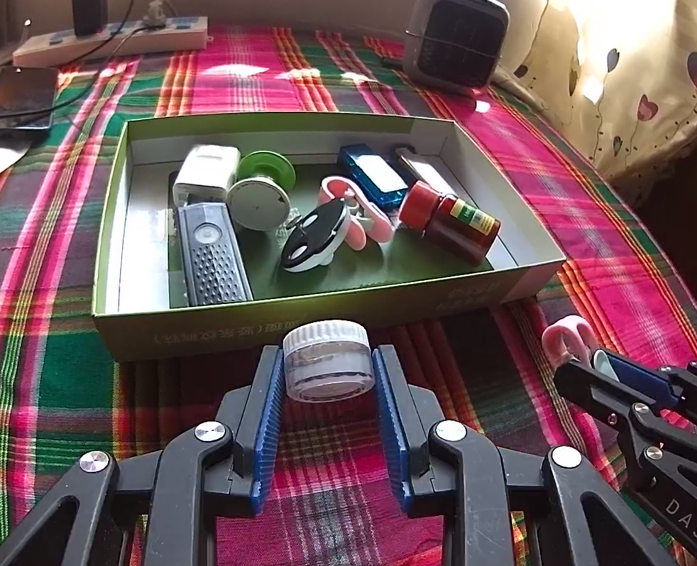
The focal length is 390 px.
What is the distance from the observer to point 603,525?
5.2cm

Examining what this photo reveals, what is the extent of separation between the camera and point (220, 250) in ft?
0.544

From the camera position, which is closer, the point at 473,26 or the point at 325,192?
the point at 325,192

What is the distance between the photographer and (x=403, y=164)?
0.273 m

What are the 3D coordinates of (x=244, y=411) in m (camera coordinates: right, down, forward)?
(-0.025, 0.031, 0.088)

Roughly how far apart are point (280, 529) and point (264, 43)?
506mm

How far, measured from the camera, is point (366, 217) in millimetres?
218

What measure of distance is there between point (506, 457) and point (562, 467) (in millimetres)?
14

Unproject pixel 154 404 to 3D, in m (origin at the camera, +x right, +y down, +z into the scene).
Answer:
(-0.079, 0.052, 0.140)

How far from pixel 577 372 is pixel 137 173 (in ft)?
0.901

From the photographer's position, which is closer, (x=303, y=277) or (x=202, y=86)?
(x=303, y=277)

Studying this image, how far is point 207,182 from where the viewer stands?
0.196m

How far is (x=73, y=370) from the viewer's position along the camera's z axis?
0.450 ft

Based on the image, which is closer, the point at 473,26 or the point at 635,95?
the point at 473,26

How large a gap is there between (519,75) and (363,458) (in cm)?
71.3

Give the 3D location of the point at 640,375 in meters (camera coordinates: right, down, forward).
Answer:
(0.141, 0.047, 0.144)

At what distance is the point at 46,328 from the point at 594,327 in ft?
1.068

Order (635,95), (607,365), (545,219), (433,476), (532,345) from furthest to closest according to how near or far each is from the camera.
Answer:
(635,95) > (545,219) > (532,345) > (607,365) > (433,476)

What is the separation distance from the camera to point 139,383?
5.67 inches

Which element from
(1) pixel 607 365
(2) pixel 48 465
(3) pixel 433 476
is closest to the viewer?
(3) pixel 433 476

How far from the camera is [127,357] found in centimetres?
14.1

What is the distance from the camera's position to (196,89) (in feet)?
0.978

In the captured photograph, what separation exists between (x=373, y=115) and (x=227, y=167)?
0.377ft
